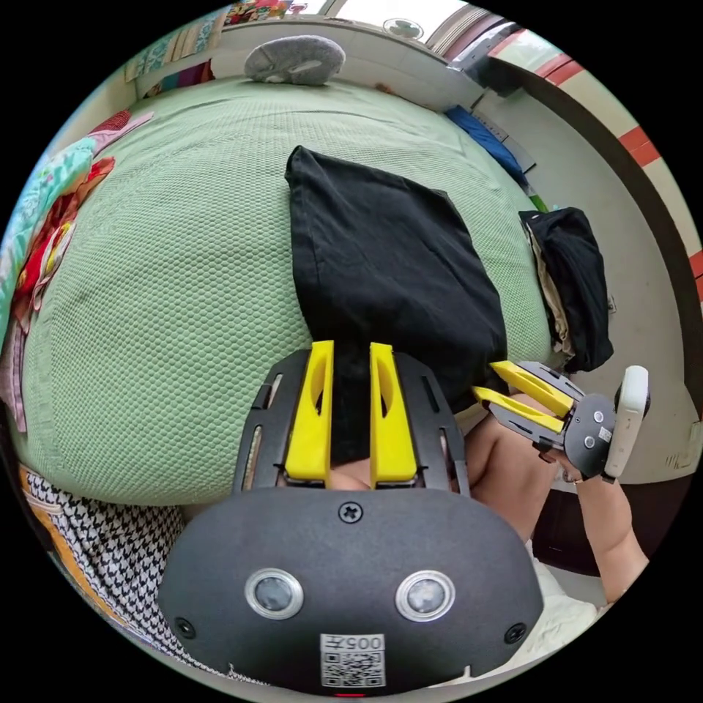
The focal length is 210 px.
Looking at the spot at pixel (231, 458) and the spot at pixel (463, 195), the one further back is the spot at pixel (463, 195).
The distance between the lens and the spot at pixel (188, 339) is 165 mm.
With the spot at pixel (184, 388) set to zero depth, the spot at pixel (351, 222) sits at 68 mm.
From the lens, the spot at pixel (218, 360) is about 176 mm away.
From the viewpoint of this photo, the spot at pixel (239, 204) is 189 mm away.
Taking depth into account, the spot at pixel (351, 222) and the spot at pixel (184, 388) are 269 mm apart.
